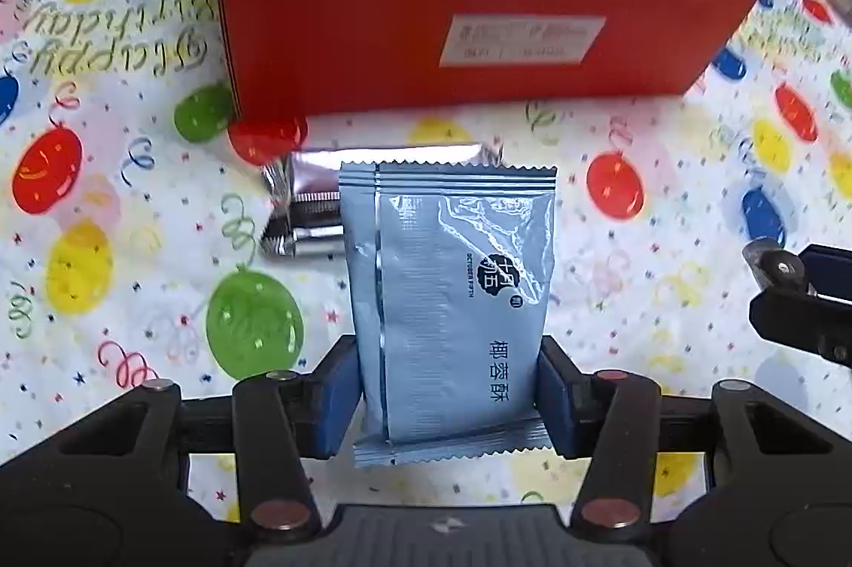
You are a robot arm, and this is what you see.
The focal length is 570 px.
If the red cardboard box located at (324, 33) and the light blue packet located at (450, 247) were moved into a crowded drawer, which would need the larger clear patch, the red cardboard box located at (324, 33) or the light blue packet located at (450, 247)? the red cardboard box
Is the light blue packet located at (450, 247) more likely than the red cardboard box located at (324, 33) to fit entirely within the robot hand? yes
